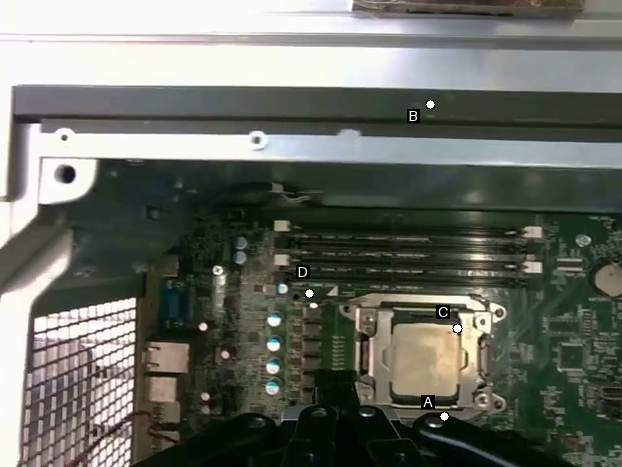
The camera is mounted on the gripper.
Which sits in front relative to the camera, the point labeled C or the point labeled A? the point labeled A
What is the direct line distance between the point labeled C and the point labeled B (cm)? 17.3 centimeters
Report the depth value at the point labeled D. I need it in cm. 24.2 centimeters
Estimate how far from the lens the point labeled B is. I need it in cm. 9.4 centimeters
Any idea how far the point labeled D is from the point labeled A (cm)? 13.9 centimeters
